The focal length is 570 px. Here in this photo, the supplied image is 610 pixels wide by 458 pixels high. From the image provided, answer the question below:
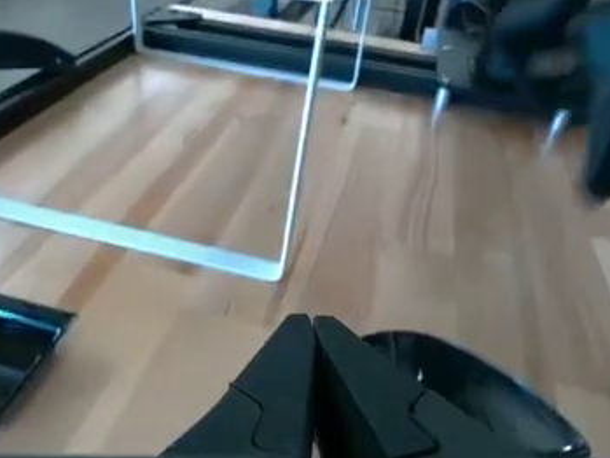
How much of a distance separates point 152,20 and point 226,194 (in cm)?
32.8

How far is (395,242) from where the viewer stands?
0.347 meters

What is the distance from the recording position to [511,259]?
0.348 meters

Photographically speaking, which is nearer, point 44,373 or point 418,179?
point 44,373

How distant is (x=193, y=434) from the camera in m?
0.060

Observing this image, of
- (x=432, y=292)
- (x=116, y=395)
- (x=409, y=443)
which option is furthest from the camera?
(x=432, y=292)

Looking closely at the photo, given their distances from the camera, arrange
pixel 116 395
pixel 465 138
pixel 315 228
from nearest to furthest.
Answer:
pixel 116 395 → pixel 315 228 → pixel 465 138

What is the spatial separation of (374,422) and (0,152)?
0.386m

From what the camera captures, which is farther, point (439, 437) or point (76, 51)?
point (76, 51)

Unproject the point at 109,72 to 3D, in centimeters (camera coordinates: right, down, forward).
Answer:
(-18.3, -14.6, 52.1)

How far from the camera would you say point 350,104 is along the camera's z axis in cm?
52.3

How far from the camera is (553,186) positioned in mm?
436

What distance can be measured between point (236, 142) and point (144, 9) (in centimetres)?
25.3

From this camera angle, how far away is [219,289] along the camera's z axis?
291mm

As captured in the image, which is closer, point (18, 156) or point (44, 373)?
point (44, 373)

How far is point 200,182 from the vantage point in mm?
377

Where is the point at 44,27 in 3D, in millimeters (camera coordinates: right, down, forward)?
(-1458, -1127, 3093)

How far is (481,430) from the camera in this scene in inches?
2.55

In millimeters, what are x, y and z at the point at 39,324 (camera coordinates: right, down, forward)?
(-117, 42, 239)

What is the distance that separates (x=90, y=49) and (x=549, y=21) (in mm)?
398

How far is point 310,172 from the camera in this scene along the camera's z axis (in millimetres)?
409

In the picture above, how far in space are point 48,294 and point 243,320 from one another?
9.8 cm

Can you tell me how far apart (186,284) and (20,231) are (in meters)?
0.103
